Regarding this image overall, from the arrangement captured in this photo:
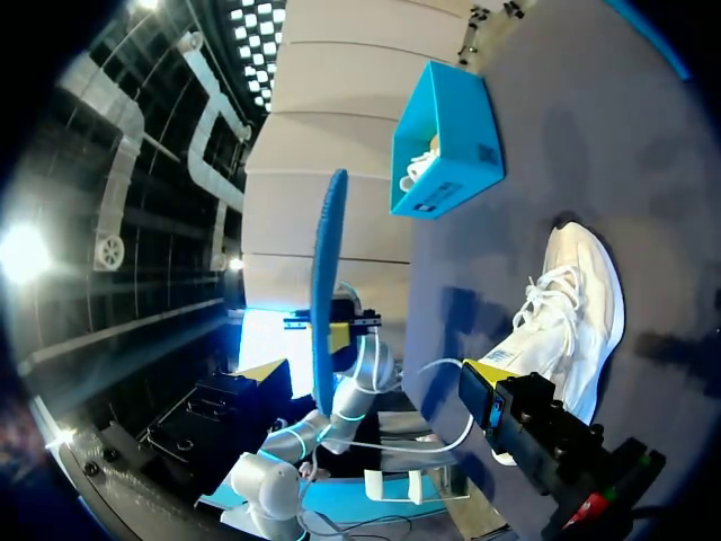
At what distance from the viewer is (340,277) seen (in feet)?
6.430

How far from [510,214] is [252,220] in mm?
1891

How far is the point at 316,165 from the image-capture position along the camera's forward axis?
5.499 feet

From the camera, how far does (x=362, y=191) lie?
1.795 metres

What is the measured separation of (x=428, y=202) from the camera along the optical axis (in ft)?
1.865

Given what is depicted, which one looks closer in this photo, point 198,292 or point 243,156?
point 198,292

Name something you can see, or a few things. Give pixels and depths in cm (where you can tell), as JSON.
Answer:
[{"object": "insole", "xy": [325, 282]}, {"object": "shoe", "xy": [575, 316], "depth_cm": 16.6}]

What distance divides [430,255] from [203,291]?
6031 millimetres

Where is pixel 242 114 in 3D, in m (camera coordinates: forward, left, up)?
(4.399, 3.518, 4.284)

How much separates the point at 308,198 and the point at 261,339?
46.81 inches

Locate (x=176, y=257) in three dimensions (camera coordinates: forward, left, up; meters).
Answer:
(3.710, 4.267, 0.424)

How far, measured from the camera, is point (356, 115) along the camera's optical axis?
74.45 inches

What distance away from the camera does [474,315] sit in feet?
1.562

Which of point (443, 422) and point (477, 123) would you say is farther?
point (443, 422)

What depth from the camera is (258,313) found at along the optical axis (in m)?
1.783

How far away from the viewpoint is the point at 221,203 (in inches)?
196.48

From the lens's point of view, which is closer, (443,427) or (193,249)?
(443,427)

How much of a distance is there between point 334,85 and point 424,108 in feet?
5.620
